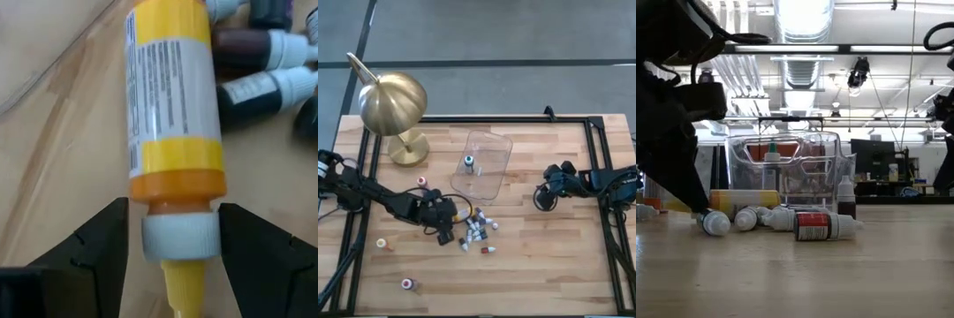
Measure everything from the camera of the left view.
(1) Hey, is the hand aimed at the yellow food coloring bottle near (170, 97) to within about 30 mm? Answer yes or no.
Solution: no
